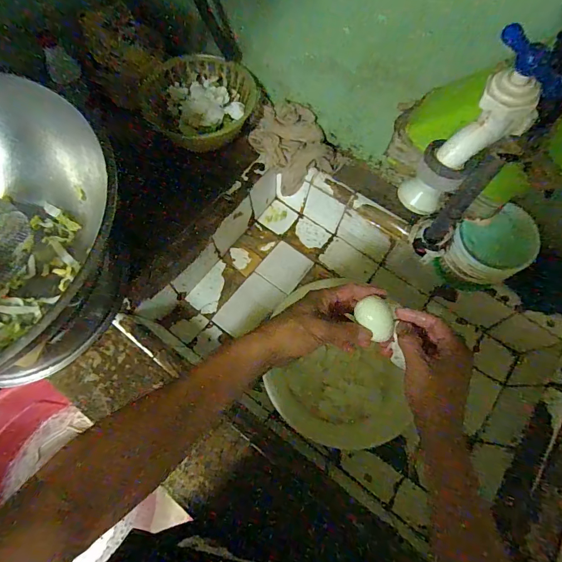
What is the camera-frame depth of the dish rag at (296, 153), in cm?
71.0
